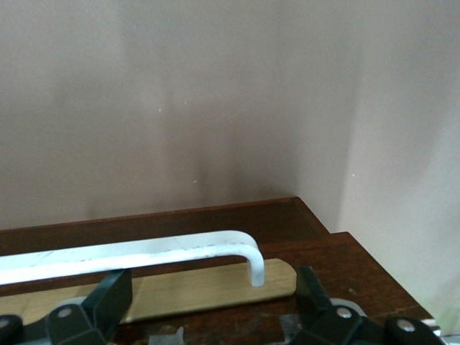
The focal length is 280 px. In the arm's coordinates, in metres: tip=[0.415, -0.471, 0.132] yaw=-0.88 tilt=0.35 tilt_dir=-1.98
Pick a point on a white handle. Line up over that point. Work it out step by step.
White handle: pixel (61, 262)
Where the gripper would land: (214, 280)
Gap right in the picture ~ -0.069 m
Gap up in the picture ~ 0.039 m
Picture right, in the arm's axes = (cos(yaw), sin(yaw)) = (cos(-0.88), sin(-0.88)) = (0.637, -0.771)
Picture up, in the arm's axes = (-sin(yaw), cos(yaw)) = (0.771, 0.637)
Move = gap right * picture right + gap up * picture up = -0.069 * (0.637, -0.771) + 0.039 * (0.771, 0.637) = (-0.014, 0.078) m
New position = tip + move = (0.415, -0.471) + (-0.014, 0.078) = (0.401, -0.393) m
Distance to move = sqrt((-0.014)**2 + 0.078**2) = 0.079 m
Lined up to begin with (within 0.02 m)? 0.079 >= 0.02, so no
